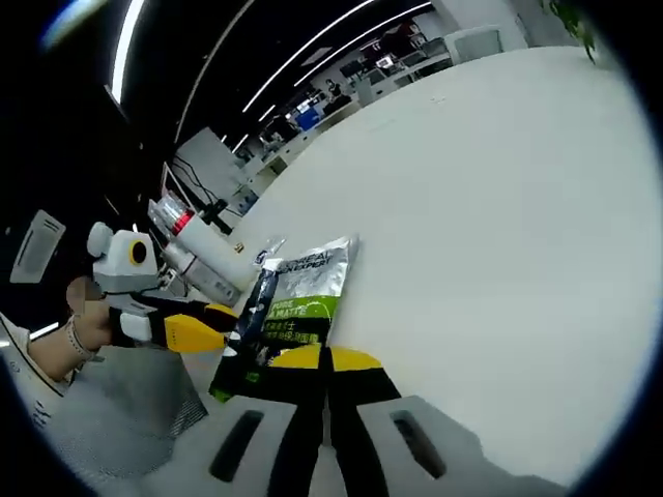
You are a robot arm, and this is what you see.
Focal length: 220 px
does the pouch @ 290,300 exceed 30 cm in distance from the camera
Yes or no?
no
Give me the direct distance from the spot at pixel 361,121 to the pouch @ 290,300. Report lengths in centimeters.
67.5
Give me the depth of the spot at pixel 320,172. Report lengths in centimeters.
44.9
